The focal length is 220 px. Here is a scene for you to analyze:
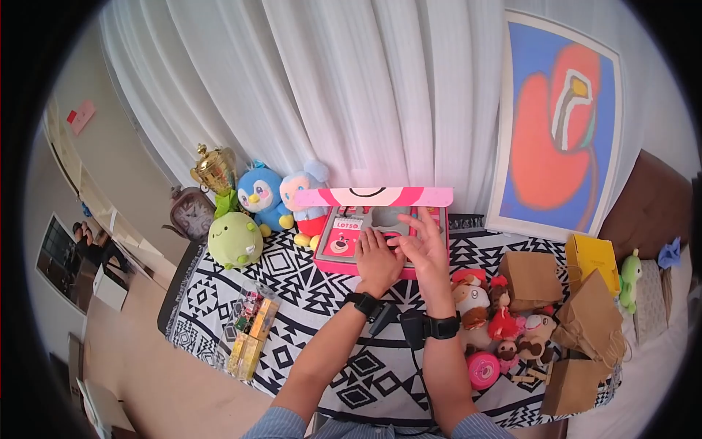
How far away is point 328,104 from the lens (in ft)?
1.396

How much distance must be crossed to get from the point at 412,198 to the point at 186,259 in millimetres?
888

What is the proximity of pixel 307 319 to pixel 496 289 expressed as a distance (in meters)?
0.422

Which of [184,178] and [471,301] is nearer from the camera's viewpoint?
[471,301]

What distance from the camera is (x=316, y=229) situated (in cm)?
60.0

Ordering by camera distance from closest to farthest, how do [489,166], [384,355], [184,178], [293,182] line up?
[384,355], [489,166], [293,182], [184,178]

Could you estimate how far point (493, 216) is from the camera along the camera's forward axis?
0.516m

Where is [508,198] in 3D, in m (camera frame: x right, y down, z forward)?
(0.359, -0.074, 0.479)

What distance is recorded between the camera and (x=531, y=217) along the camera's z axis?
1.559 ft

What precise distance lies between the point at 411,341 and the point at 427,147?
39.8cm

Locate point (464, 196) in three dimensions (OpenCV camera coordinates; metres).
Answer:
(0.261, -0.083, 0.549)

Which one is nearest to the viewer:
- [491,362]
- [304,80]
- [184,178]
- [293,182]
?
[491,362]

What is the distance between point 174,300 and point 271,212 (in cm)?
55.7

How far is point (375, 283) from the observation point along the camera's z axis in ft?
1.344

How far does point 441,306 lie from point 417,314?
0.130 feet

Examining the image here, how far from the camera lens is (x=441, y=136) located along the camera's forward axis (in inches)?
16.93

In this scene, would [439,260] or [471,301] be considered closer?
[439,260]

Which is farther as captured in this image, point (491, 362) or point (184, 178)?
point (184, 178)

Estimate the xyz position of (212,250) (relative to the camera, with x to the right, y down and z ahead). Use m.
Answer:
(-0.449, 0.066, 0.544)

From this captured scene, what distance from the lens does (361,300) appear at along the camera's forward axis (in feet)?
1.251

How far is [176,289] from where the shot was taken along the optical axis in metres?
0.611

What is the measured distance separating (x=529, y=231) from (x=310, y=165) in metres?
0.608

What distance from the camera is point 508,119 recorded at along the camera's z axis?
1.269ft
